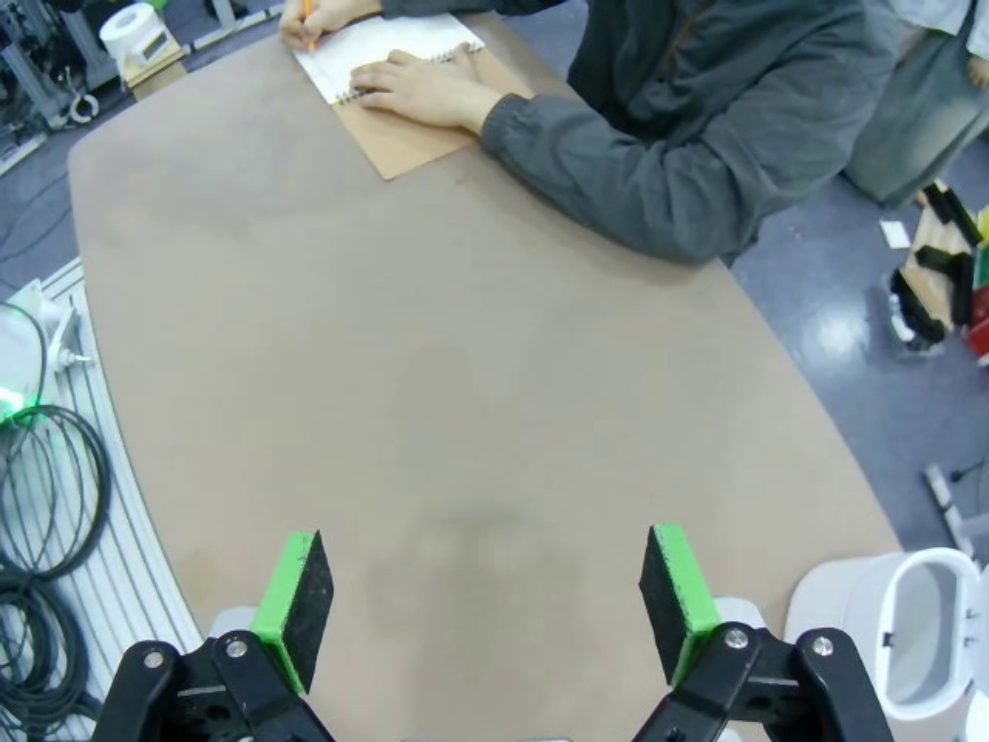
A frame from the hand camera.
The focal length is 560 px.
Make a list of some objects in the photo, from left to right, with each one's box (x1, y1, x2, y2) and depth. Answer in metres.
1. white paper roll: [99, 3, 167, 63], 1.268 m
2. white spiral notebook: [295, 14, 484, 105], 0.589 m
3. white plastic container: [785, 549, 989, 722], 0.364 m

